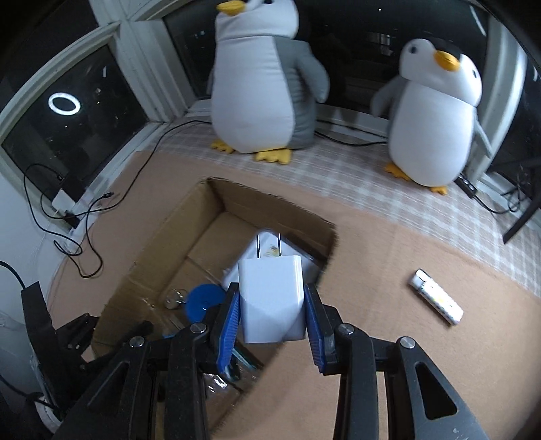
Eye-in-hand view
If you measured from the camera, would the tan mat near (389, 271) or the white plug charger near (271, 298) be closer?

Pretty sure it's the white plug charger.

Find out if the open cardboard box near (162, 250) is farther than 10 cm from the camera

yes

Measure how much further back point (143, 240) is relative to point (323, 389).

Estimated 13.0 cm.

